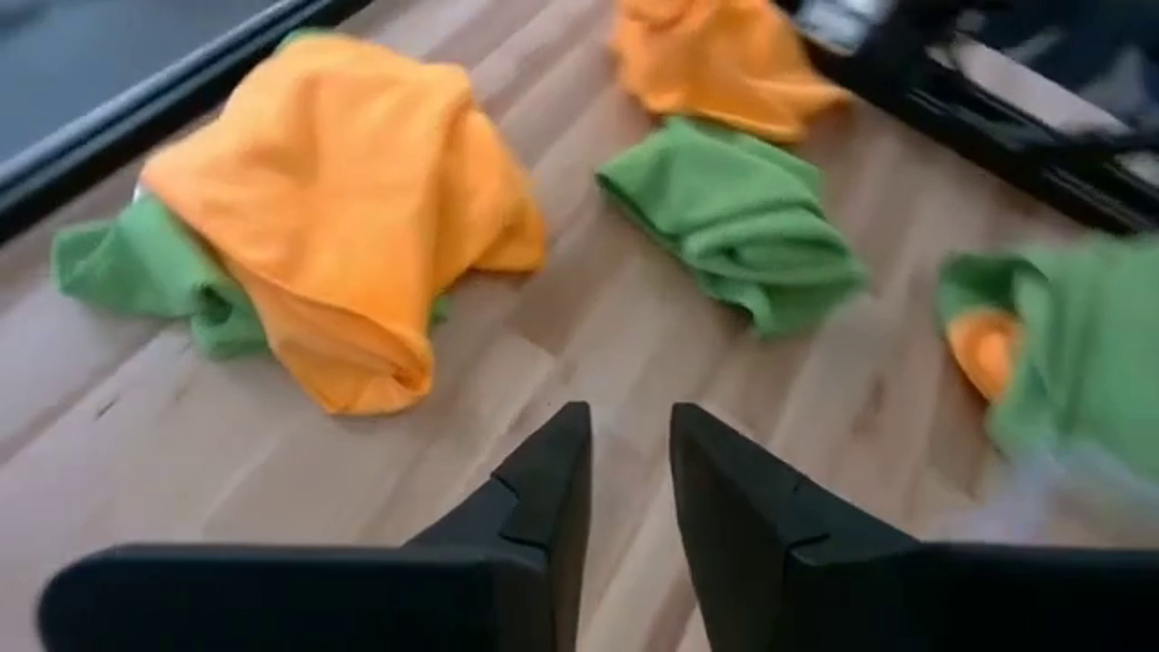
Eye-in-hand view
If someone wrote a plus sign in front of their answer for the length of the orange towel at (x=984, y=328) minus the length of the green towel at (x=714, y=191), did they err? Yes
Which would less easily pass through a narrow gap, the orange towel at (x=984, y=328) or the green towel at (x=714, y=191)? The green towel
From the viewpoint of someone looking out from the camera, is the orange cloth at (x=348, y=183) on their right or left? Left
